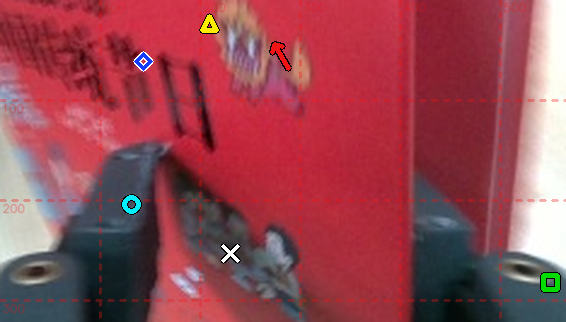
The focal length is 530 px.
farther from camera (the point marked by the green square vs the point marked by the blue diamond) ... the point marked by the blue diamond
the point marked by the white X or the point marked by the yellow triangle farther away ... the point marked by the white X
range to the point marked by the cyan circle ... 78 millimeters
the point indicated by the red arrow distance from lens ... 67 millimeters
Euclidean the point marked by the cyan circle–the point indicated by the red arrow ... 33 millimeters
